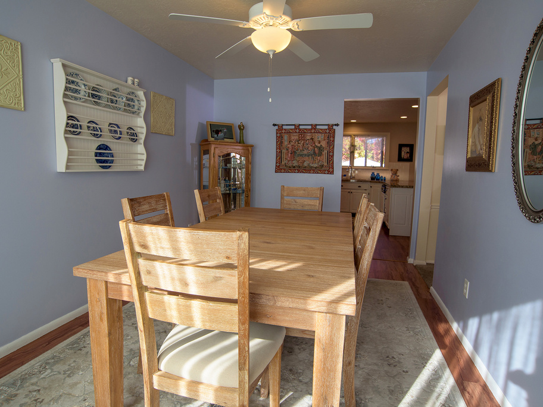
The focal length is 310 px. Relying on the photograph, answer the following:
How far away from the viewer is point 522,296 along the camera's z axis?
146 cm

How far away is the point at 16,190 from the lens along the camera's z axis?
6.40 feet

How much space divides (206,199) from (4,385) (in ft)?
5.10

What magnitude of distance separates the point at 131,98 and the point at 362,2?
2.09 m

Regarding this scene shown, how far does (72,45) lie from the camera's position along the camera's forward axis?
228 cm

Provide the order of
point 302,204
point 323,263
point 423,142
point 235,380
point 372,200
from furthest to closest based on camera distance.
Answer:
point 372,200 > point 423,142 > point 302,204 > point 323,263 > point 235,380

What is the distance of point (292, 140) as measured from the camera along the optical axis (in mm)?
4383

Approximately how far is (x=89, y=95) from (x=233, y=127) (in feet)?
7.27

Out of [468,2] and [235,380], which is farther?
[468,2]

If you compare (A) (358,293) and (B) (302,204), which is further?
(B) (302,204)

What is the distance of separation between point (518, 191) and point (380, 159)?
6.76 metres

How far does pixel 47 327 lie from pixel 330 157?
352 centimetres

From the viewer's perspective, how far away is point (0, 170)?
6.08 feet

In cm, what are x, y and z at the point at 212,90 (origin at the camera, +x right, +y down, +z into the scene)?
(-87, -167, 458)

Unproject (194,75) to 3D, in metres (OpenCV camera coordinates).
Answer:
(-1.00, -1.66, 4.02)

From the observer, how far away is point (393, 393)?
5.37 feet

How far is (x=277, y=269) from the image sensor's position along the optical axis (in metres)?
1.23

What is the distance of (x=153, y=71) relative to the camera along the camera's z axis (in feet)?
10.5

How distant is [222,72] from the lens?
4.17 metres

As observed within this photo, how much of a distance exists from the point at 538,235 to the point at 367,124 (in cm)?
706

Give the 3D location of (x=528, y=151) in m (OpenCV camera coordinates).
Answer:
(1.19, -0.24, 1.44)

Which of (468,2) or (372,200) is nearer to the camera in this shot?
(468,2)

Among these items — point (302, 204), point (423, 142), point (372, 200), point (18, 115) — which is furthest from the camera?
point (372, 200)
